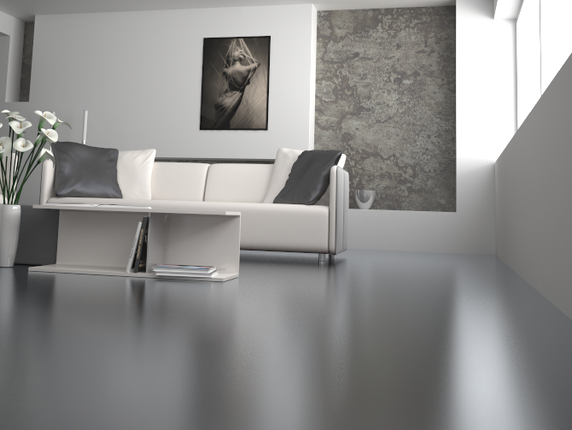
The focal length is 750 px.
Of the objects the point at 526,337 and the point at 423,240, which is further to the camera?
the point at 423,240

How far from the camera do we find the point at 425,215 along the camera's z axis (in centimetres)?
741

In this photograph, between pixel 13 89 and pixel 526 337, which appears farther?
pixel 13 89

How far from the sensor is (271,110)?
775cm

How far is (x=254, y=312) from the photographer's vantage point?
2.45m

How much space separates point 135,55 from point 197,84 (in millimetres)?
817

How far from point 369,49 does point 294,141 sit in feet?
4.18

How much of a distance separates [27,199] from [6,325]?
6.74m

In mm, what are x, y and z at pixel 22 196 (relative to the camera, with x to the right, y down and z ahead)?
(-2959, -204, 8356)

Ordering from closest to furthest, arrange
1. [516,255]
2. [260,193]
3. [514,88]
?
[516,255] < [260,193] < [514,88]

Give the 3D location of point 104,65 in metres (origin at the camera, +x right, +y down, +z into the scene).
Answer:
(-2.02, -1.65, 8.16)

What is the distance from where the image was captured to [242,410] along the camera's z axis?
1245mm

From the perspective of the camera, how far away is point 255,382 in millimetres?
1450

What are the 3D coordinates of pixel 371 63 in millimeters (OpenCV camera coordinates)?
(903, -1580, 7807)

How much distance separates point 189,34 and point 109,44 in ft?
3.12

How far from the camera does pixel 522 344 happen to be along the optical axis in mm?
2029

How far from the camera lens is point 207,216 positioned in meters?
3.75

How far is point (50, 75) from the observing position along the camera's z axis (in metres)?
8.30

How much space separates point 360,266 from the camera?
4.91 metres

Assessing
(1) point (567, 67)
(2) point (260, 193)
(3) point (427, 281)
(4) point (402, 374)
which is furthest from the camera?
(2) point (260, 193)

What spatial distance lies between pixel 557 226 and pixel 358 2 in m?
5.19

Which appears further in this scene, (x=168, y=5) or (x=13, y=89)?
(x=13, y=89)

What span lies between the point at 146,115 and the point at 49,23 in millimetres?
1660
